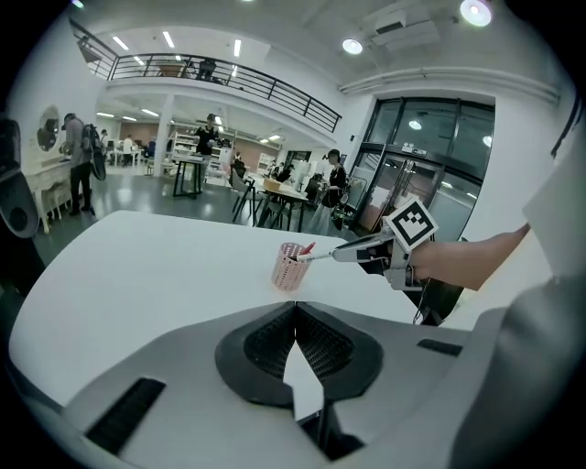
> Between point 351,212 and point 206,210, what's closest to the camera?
Point 206,210
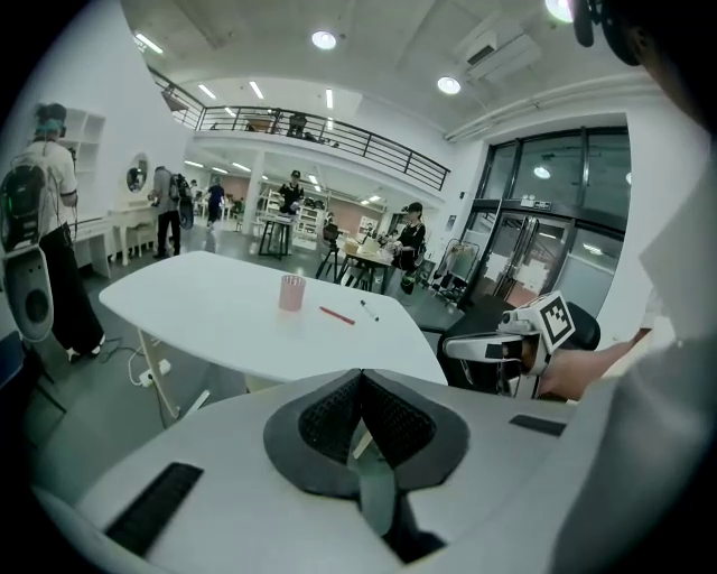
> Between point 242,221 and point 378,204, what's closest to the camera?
Point 242,221
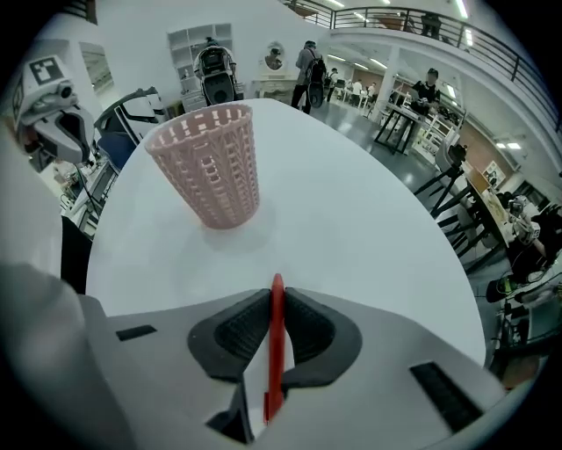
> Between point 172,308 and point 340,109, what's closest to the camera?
Point 172,308
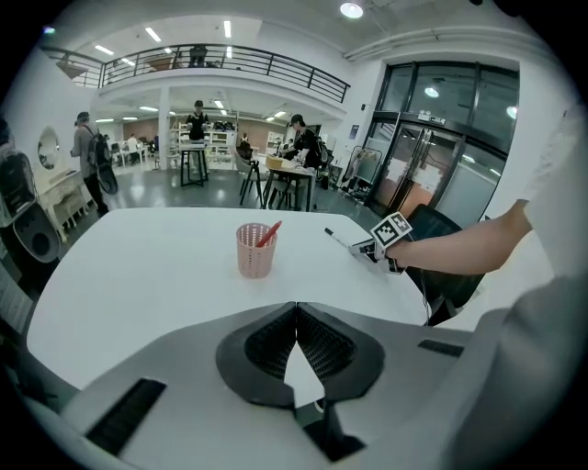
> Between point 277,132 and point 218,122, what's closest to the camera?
Point 218,122
